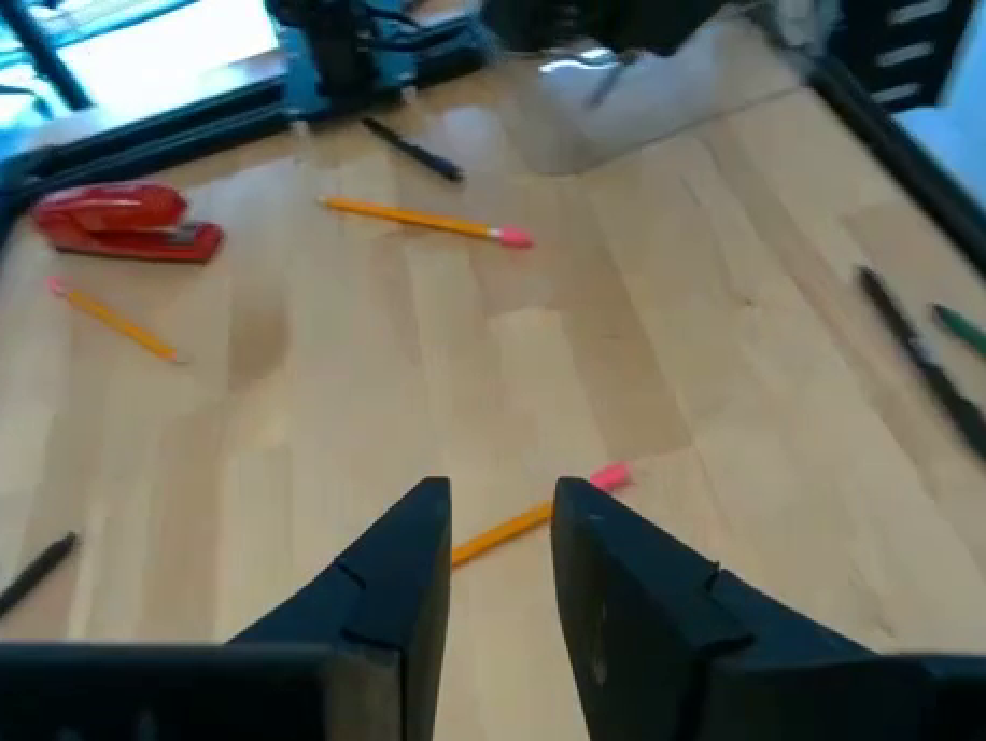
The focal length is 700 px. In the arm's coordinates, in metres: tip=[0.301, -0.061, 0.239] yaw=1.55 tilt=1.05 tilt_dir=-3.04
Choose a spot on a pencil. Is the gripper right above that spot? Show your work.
Pencil: pixel (532, 518)
Spot straight below the gripper: below the picture
Error right in the picture ~ -0.013 m
Error up in the picture ~ 0.133 m
Picture right, in the arm's axes = (cos(yaw), sin(yaw)) = (cos(1.55), sin(1.55)) = (0.021, 1.000)
Picture up, in the arm's axes = (-sin(yaw), cos(yaw)) = (-1.000, 0.021)
Move = error right * picture right + error up * picture up = -0.013 * (0.021, 1.000) + 0.133 * (-1.000, 0.021) = (-0.133, -0.010) m
Goal = tip + move = (0.301, -0.061) + (-0.133, -0.010) = (0.168, -0.071) m
Distance to move = sqrt((-0.133)**2 + (-0.010)**2) = 0.133 m
Lined up (within 0.02 m)? 0.133 >= 0.02, so no
